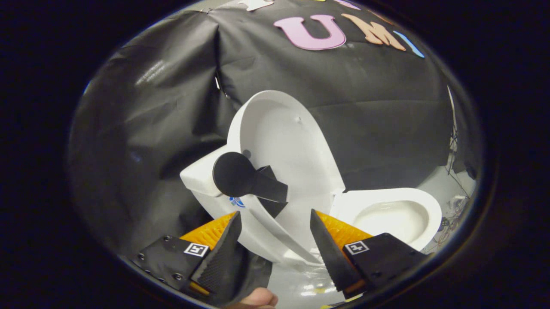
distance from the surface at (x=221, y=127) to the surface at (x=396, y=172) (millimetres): 911
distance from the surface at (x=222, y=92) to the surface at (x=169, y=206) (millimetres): 555
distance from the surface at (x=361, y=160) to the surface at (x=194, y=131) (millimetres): 716
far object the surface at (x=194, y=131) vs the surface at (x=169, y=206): surface at (x=194, y=131)
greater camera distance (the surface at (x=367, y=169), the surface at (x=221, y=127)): surface at (x=367, y=169)
